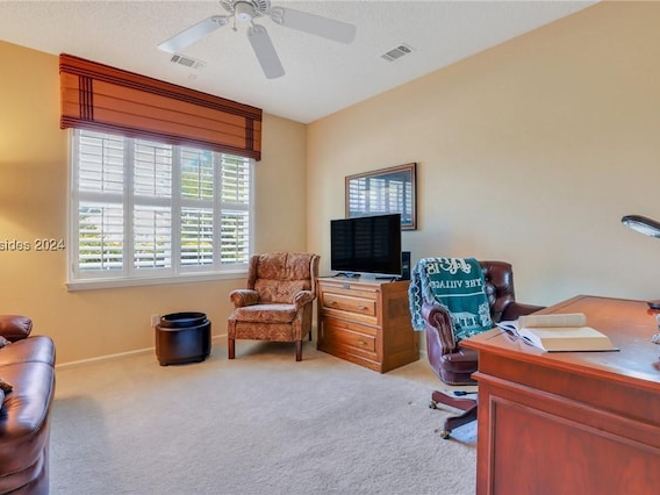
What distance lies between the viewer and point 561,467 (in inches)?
41.4

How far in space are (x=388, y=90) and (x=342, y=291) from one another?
224cm

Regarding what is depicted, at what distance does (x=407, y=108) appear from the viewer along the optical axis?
364 cm

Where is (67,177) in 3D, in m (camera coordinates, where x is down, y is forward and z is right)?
(-0.64, 3.31, -2.38)

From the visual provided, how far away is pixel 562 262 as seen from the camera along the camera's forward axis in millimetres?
2570

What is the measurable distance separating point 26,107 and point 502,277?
4161mm

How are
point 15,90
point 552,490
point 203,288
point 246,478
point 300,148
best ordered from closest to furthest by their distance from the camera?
point 552,490, point 246,478, point 15,90, point 203,288, point 300,148

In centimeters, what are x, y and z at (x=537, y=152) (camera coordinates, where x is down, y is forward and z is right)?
(-75, 270, 164)

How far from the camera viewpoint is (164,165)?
151 inches

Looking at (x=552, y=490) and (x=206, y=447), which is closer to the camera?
(x=552, y=490)

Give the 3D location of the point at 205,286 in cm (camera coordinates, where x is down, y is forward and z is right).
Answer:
(44, 408, -142)

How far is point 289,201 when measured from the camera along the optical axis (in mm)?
4797

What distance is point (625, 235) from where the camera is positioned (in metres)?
2.27

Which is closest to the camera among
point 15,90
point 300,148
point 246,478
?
point 246,478

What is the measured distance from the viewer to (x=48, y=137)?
3.24 meters

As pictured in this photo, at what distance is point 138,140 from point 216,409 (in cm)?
276

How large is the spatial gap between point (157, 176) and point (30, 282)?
145cm

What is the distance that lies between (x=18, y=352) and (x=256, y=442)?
4.92ft

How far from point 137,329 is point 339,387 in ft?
7.30

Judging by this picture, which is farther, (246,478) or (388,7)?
(388,7)

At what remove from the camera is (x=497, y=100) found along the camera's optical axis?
2924 mm

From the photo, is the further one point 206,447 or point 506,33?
point 506,33

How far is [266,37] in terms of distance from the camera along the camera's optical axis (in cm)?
221
